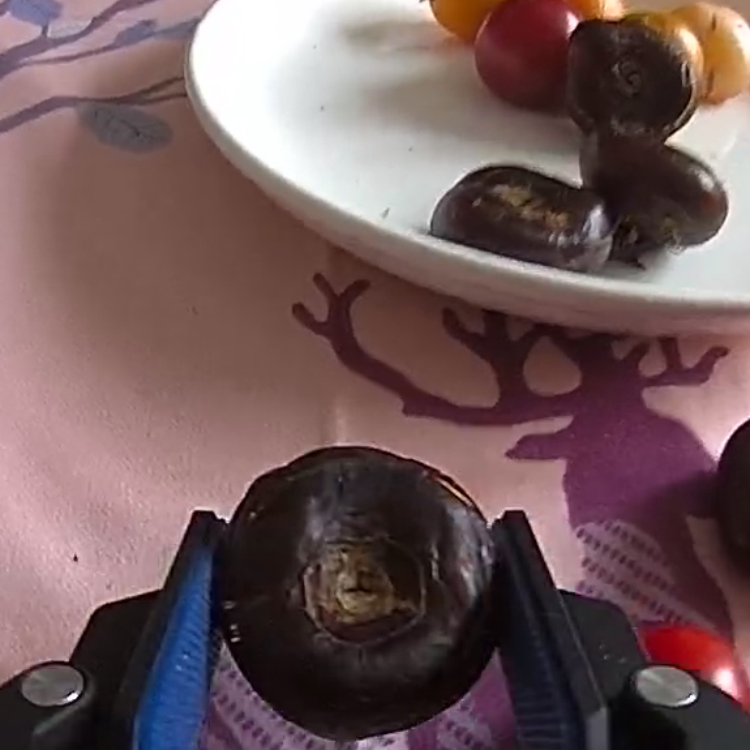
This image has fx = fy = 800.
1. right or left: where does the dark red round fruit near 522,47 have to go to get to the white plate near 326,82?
left
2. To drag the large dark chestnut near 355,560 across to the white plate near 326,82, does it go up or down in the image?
up
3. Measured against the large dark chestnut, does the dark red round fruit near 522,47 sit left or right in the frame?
right
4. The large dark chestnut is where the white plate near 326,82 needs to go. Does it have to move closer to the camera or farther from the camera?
closer
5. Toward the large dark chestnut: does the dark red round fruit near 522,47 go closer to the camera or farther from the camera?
closer
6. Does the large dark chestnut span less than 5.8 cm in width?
Yes
